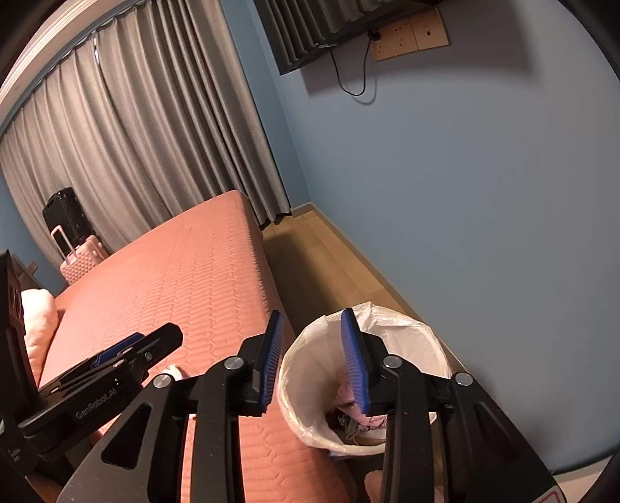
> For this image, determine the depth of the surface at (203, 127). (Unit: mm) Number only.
1337
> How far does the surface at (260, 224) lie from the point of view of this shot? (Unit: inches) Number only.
72.9
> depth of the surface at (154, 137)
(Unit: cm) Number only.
126.1
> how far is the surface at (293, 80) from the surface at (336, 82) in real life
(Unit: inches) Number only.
19.6
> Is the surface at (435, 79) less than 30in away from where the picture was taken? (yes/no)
yes
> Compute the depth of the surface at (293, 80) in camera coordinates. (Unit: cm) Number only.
100.3
